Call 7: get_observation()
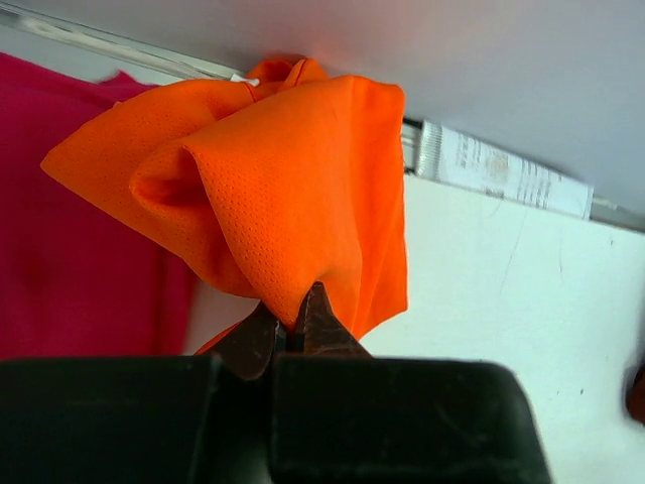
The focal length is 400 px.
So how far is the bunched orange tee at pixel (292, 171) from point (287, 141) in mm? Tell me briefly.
Straight line: 13 millimetres.
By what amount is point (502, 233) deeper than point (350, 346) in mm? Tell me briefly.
By about 332 millimetres.
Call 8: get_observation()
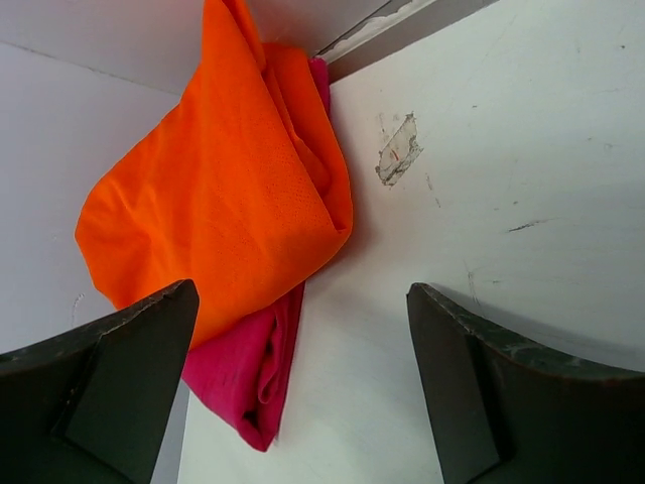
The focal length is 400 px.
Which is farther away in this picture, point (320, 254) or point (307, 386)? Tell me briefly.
The more distant is point (307, 386).
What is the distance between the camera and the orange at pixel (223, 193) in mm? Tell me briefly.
Somewhere near 206 millimetres.
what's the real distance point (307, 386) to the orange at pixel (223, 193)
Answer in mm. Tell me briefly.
I get 113 millimetres.
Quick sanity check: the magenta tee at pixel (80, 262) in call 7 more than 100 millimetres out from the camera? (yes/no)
Yes
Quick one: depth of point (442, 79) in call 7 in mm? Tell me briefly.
Estimated at 283 millimetres.
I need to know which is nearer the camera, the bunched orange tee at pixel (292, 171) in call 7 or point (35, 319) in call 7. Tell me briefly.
It looks like the bunched orange tee at pixel (292, 171) in call 7 is nearer.
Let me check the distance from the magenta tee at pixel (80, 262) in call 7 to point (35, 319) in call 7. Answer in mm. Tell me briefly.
I get 34 millimetres.
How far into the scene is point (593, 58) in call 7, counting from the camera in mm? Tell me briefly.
That's 234 millimetres.
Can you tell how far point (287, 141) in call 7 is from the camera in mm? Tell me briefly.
About 134 millimetres from the camera.
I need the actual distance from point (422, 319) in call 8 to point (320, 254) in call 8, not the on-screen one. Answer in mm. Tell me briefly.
I get 62 millimetres.
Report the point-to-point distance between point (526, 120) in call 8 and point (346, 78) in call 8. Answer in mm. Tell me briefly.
Around 123 millimetres.
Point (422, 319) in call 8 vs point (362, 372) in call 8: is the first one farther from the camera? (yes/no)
No
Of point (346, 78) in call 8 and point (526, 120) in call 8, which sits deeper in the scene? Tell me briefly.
It would be point (346, 78) in call 8.
